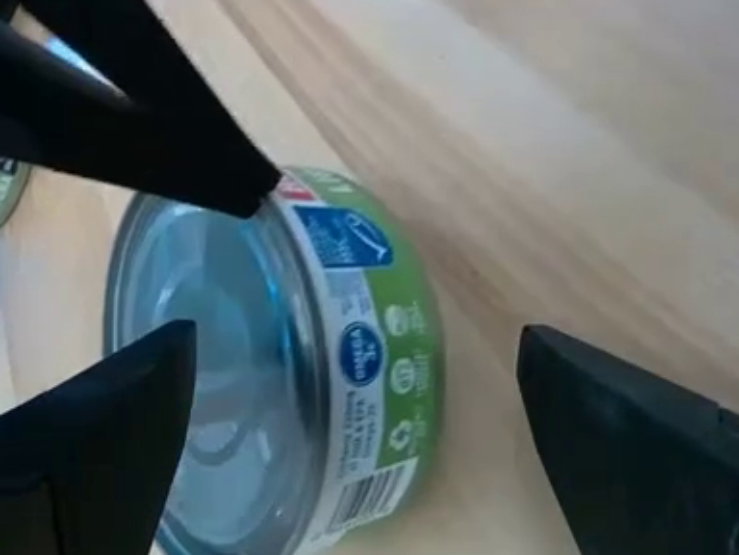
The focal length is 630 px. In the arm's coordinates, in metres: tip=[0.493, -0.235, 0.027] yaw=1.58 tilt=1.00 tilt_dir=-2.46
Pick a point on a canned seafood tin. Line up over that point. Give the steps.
Canned seafood tin: pixel (295, 282)
Where the gripper would land: (360, 345)
Gap right in the image ≈ -0.002 m
Gap up in the image ≈ 0.009 m
Image right, in the arm's axes = (cos(yaw), sin(yaw)) = (cos(1.58), sin(1.58)) = (-0.009, 1.000)
Image up, in the arm's axes = (-sin(yaw), cos(yaw)) = (-1.000, -0.009)
Move = gap right · image right + gap up · image up = -0.002 · (-0.009, 1.000) + 0.009 · (-1.000, -0.009) = (-0.009, -0.002) m
New position = tip + move = (0.493, -0.235) + (-0.009, -0.002) = (0.484, -0.237) m
Length of the move = √((-0.009)² + (-0.002)²) = 0.009 m
Lined up to begin with (within 0.02 m)? 0.009 < 0.02, so yes
